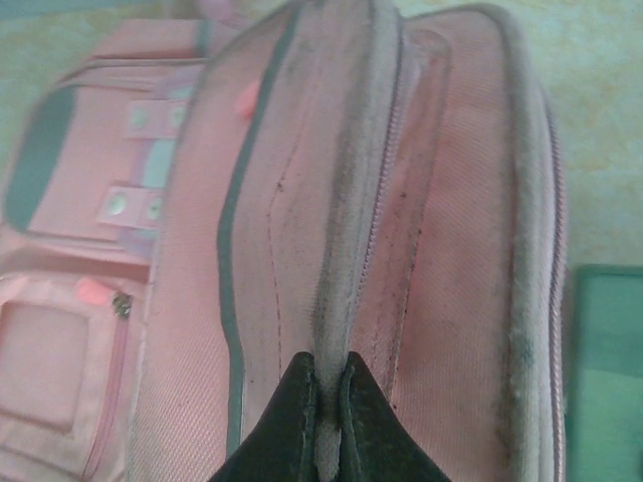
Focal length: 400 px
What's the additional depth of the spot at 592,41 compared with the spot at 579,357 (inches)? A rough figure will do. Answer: 3 in
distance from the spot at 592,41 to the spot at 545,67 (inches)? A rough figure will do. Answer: 3 in
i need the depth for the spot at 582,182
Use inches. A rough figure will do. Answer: 16 in
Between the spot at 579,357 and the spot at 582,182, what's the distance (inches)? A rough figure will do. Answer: 7 in
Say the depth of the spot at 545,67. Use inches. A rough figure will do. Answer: 16 in
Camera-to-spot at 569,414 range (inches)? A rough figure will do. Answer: 14 in
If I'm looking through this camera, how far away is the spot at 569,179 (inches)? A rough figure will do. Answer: 16 in
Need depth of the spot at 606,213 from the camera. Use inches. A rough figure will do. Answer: 16 in
